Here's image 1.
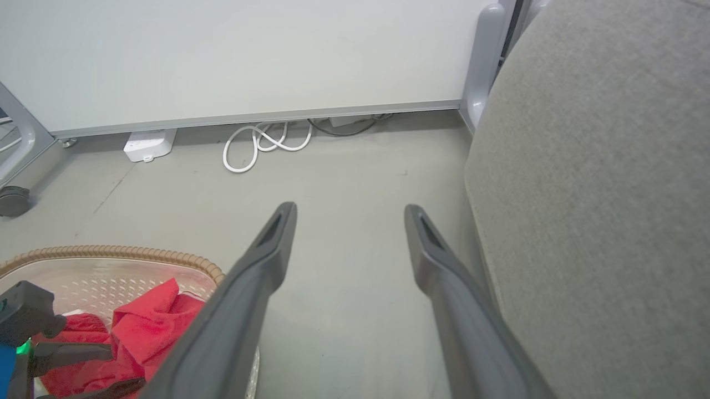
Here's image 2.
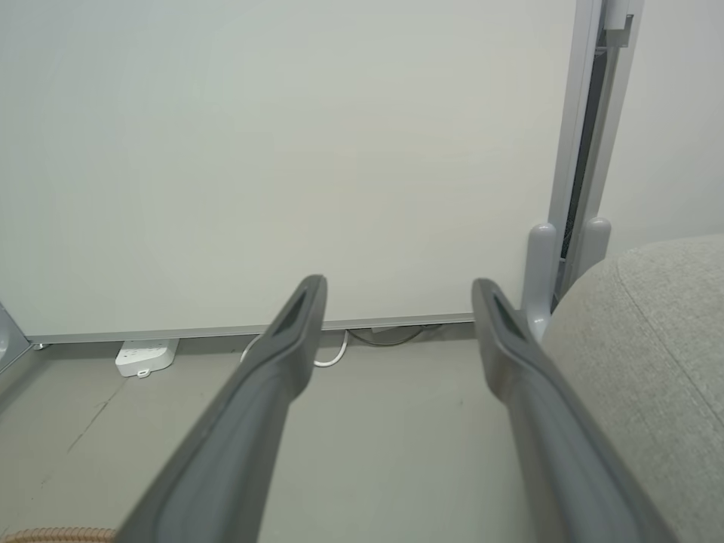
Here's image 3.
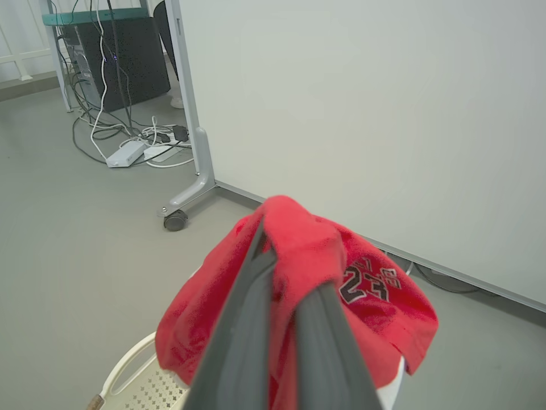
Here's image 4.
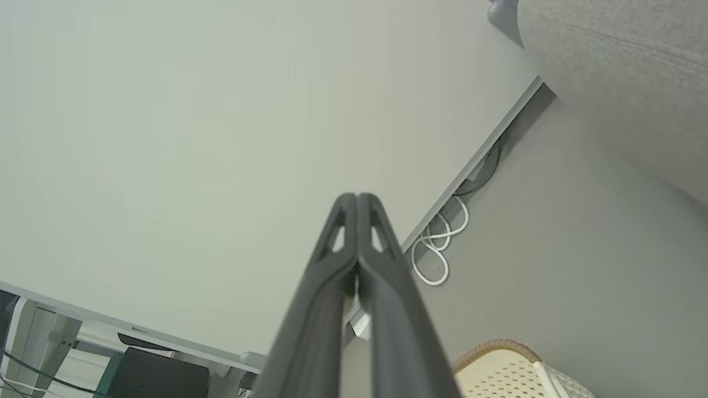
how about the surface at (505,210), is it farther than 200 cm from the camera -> no
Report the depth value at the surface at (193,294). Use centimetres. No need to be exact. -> Looks like 83 cm.
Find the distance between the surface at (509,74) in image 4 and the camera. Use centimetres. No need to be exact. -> Roughly 67 cm.
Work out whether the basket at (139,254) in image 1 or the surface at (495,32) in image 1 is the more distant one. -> The surface at (495,32) in image 1, I'd say.
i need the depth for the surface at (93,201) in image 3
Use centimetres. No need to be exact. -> It's about 94 cm away.
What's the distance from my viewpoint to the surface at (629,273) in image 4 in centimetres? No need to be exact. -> Depth: 48 cm.
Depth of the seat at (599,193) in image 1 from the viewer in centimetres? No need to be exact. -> About 13 cm from the camera.
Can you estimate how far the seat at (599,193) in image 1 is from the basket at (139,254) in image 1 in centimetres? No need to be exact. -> About 35 cm apart.
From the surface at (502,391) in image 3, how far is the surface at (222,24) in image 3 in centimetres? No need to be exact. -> Estimated: 89 cm.
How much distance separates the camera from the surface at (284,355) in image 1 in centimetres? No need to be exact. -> That's 33 cm.
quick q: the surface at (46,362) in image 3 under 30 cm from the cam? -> no
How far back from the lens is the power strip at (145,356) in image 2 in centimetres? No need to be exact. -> Approximately 72 cm.
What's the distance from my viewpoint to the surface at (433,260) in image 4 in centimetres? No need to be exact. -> I'd estimate 85 cm.
